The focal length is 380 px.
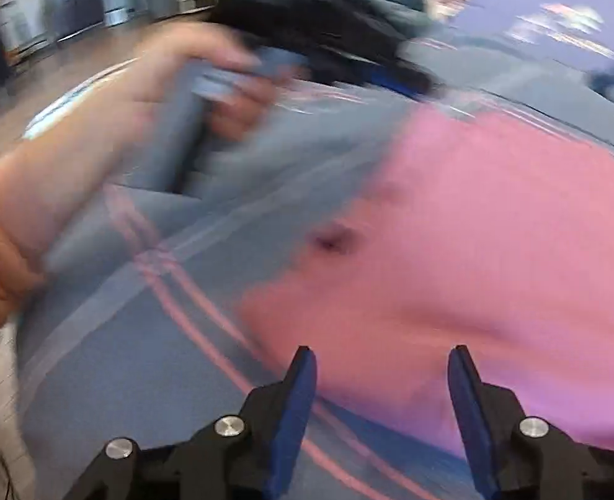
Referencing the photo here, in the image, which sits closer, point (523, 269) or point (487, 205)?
point (523, 269)

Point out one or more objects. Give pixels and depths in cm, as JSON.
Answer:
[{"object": "pink garment", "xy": [567, 249], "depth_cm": 16.4}]

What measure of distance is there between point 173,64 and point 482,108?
266mm

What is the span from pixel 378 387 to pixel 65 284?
0.187m

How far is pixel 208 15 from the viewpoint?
0.595 feet

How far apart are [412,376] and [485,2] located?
44.32 inches

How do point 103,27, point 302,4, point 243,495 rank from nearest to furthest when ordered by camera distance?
point 243,495
point 302,4
point 103,27

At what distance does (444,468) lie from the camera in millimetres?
108

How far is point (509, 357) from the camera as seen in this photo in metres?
0.125

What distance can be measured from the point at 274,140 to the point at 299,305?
17.8 cm

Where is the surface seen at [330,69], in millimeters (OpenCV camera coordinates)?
(13, -135, 266)

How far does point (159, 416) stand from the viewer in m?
0.136

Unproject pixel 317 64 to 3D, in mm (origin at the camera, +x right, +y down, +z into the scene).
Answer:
(3, -136, 260)

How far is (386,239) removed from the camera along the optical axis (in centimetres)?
17.9

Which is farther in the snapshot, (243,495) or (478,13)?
(478,13)

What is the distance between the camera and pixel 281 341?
14.6 cm

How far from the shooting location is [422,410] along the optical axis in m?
0.118

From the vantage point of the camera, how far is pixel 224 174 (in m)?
0.263
